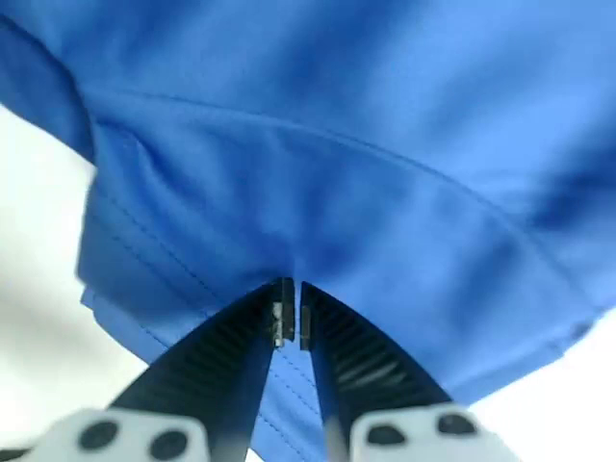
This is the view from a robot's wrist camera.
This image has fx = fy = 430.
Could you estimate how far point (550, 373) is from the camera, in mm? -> Roughly 143 mm.
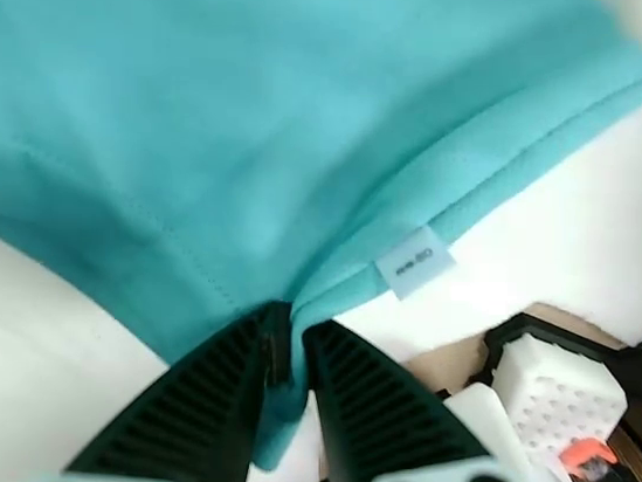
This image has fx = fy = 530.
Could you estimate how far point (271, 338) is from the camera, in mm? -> Roughly 118 mm.
